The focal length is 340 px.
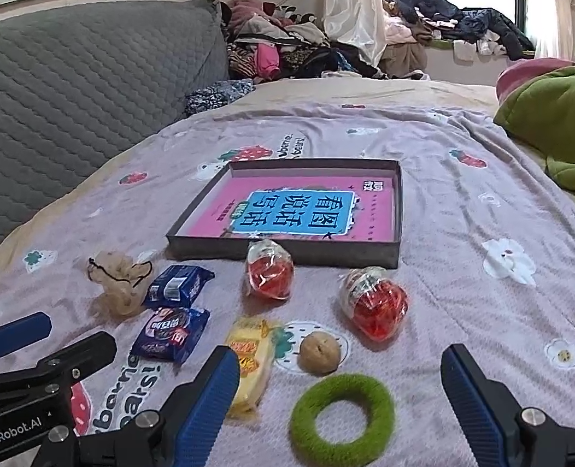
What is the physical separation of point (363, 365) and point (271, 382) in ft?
0.25

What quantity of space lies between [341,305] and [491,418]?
0.23 metres

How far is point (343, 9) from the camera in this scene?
6.735ft

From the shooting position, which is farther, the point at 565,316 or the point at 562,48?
the point at 562,48

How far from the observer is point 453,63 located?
226.6 cm

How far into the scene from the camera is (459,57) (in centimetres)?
220.7

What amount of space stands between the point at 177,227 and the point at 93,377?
23.9 cm

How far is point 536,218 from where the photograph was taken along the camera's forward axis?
386mm

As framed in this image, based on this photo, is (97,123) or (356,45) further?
(356,45)

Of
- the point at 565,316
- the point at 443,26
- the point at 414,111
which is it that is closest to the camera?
the point at 565,316

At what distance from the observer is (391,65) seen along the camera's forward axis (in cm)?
230.1

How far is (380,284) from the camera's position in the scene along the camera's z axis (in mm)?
274

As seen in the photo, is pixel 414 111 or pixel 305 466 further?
pixel 414 111

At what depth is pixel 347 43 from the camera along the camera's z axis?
2.03 metres

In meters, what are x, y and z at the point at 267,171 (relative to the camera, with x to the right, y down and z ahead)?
(-0.038, -0.108, 0.585)

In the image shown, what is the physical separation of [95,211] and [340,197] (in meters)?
0.47

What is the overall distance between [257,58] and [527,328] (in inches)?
73.45

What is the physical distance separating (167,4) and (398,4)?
1.95 m

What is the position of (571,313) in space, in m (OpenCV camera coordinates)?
(0.275, 0.075, 0.234)

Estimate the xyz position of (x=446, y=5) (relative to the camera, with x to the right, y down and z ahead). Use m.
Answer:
(1.321, -2.141, 2.282)

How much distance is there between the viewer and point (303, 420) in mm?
200

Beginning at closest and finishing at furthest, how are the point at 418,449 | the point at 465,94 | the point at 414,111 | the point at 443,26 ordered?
1. the point at 418,449
2. the point at 414,111
3. the point at 465,94
4. the point at 443,26

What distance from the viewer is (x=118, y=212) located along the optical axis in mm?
573
